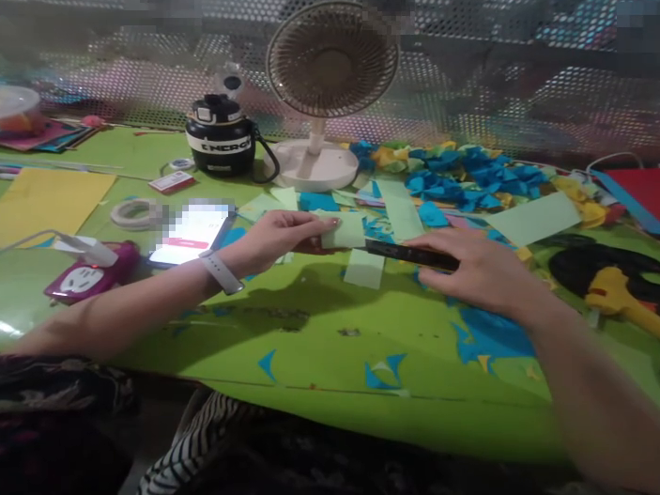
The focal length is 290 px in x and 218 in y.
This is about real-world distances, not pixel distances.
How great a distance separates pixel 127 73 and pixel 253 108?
43.5 centimetres

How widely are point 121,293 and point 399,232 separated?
0.38 m

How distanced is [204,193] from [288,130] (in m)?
0.29

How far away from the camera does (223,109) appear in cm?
40.2

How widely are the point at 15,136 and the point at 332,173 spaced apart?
668 millimetres

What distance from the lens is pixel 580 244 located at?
0.51m

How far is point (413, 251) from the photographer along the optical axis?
32.7 centimetres

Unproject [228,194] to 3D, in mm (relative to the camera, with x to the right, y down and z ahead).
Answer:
(-182, -123, 491)

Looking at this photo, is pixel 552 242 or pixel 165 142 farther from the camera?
pixel 165 142

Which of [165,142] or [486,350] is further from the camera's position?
[165,142]

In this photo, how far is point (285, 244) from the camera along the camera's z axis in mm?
293

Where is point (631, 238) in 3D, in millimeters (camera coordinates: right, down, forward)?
(509, -27, 569)

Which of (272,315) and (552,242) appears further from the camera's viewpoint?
(552,242)

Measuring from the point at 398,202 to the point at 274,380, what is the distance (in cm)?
39.5

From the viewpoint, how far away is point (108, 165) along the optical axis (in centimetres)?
48.7

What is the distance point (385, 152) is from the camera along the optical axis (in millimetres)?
601

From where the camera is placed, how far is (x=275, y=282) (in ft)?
1.26

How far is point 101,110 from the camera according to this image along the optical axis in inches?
22.06

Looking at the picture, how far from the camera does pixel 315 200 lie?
0.49m

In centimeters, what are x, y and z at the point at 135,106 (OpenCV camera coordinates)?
(-44.5, -42.6, 56.9)

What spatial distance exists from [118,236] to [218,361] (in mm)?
269
